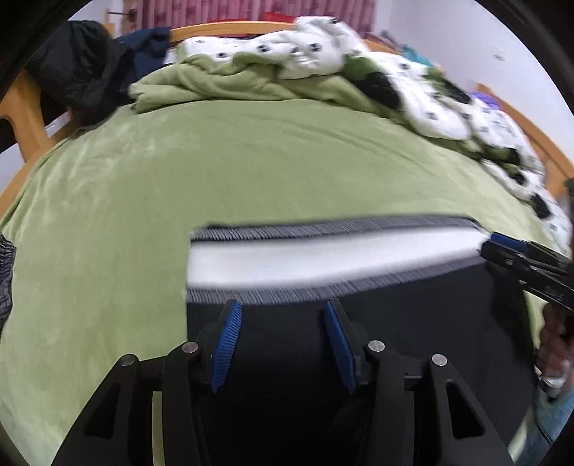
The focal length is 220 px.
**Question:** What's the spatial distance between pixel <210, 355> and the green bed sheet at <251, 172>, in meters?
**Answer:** 0.230m.

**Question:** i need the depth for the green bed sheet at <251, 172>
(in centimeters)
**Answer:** 25.9cm.

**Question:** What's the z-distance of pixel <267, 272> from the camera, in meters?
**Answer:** 0.131m.

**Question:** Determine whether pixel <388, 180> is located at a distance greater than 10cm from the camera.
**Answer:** Yes.

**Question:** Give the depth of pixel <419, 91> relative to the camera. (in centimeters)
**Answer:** 43.7cm.

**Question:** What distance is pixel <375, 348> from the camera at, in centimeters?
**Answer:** 7.4cm.

